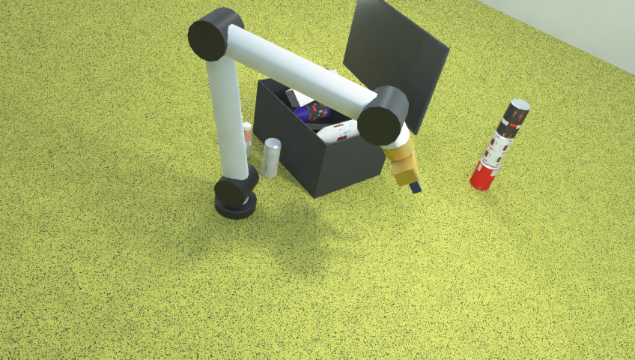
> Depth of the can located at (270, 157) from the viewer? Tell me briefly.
1.48 m, roughly.
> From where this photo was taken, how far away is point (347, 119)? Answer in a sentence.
It's 1.72 m away.
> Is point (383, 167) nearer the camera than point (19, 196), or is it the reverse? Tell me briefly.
Point (19, 196).
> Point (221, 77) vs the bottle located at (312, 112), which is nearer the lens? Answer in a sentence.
It's point (221, 77).
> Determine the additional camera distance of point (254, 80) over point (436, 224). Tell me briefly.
Just about 0.50 m.
